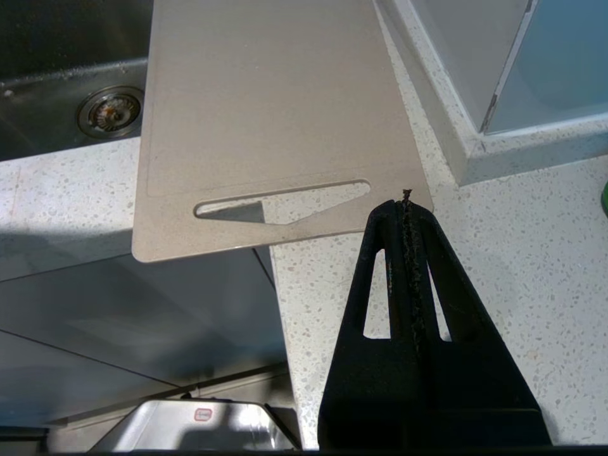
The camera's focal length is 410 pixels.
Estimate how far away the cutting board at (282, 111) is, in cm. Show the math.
True span ≈ 23.5 cm
Edges: (143, 132), (400, 95)
Span in pixels = √((400 - 143)² + (132 - 95)²) = 260 px
Depth = focal length · true span / span in pixels = 410 · 23.5 / 260 = 37.1 cm
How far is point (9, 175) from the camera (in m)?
0.34
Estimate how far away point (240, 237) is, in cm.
30.7
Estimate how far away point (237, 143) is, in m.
0.35
